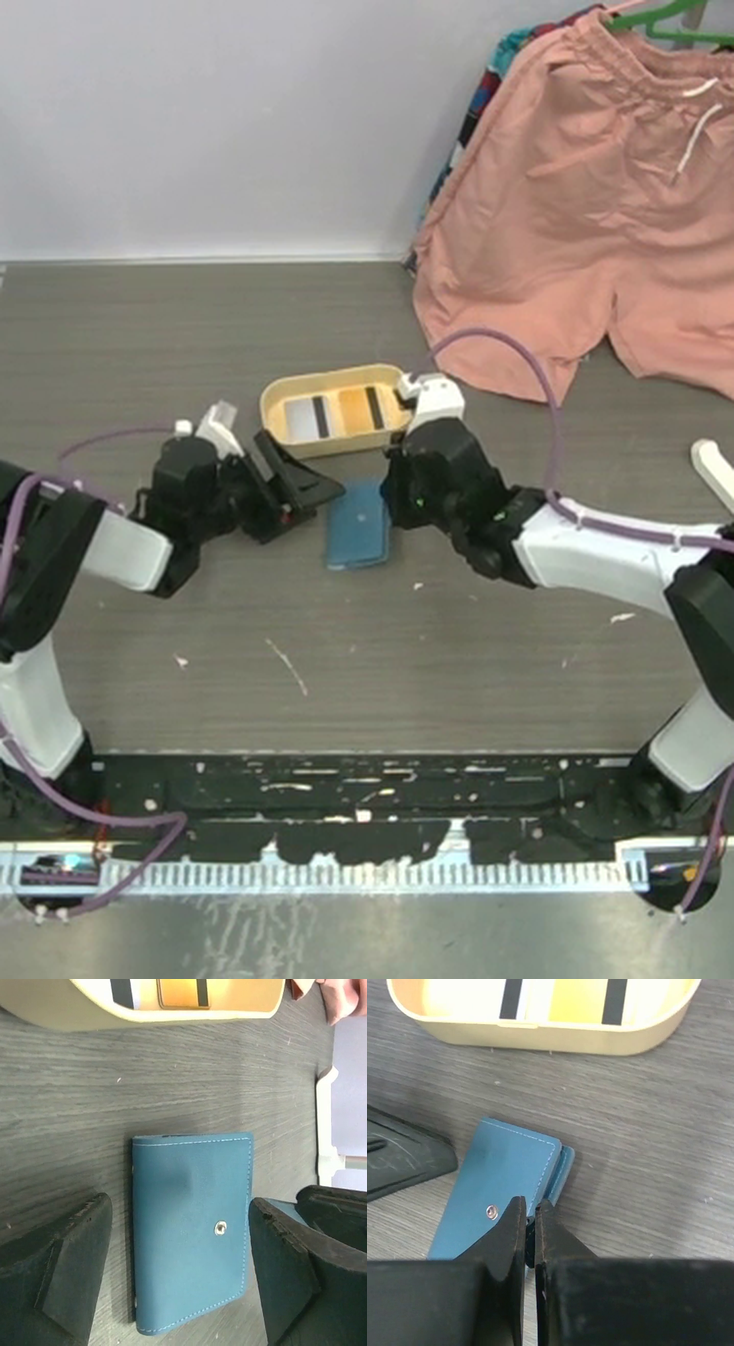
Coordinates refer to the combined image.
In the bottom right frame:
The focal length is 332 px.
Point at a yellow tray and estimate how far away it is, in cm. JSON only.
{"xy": [545, 1034], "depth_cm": 19.3}
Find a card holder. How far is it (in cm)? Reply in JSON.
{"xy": [503, 1166], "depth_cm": 19.7}
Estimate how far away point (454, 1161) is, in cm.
16.9
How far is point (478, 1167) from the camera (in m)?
0.208
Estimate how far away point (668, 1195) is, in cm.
20.2
